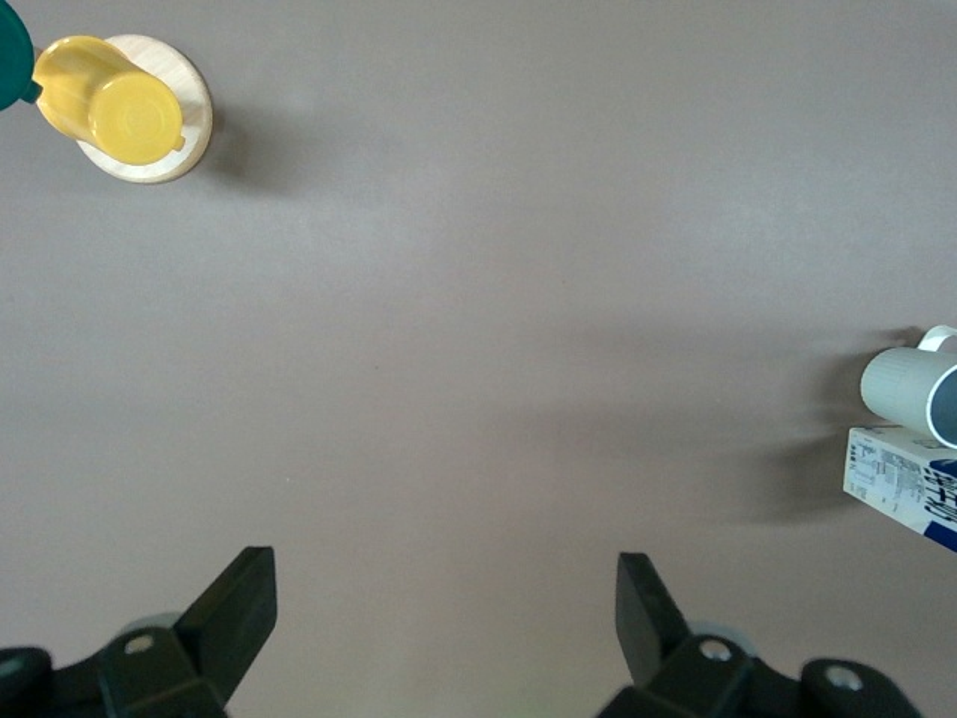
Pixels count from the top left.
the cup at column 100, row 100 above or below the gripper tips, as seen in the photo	above
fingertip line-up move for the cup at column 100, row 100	left: 0.26 m, then up: 0.23 m
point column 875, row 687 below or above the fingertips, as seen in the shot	below
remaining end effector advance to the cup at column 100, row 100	0.26 m
